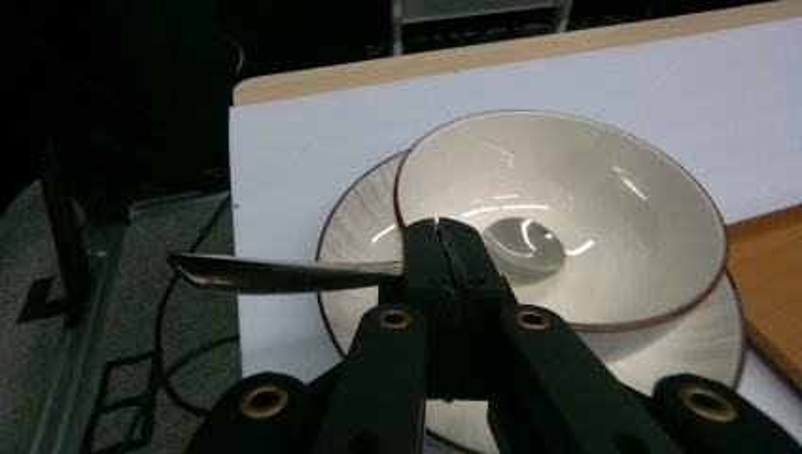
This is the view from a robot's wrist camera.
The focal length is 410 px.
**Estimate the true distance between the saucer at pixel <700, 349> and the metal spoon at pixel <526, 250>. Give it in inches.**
3.0

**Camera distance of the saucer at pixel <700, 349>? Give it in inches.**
6.4

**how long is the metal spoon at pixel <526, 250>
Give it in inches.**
1.5

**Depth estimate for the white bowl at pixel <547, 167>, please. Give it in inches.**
7.7

